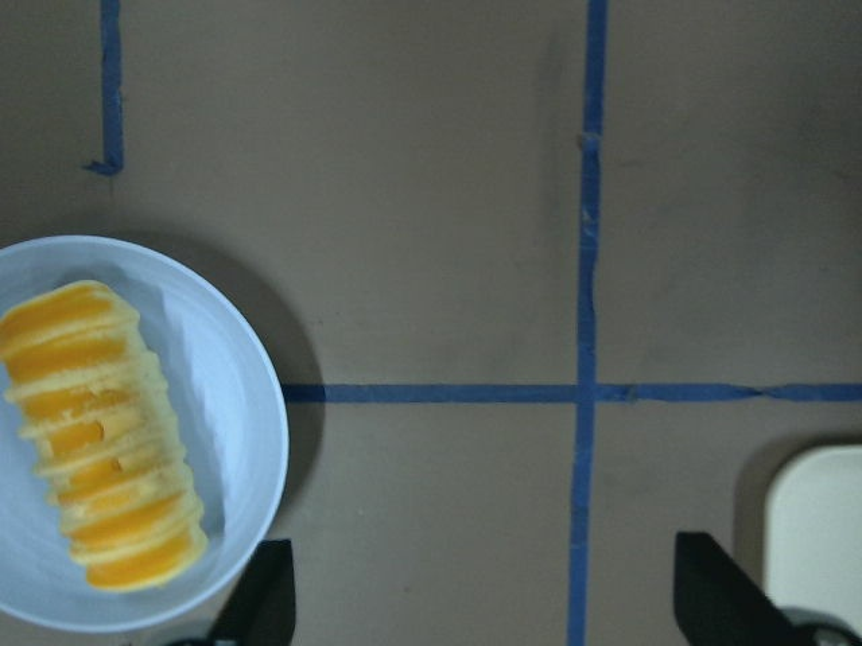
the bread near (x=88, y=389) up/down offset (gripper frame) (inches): 0.5 up
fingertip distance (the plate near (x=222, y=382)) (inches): 8.3
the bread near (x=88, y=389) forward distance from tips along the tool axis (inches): 5.2
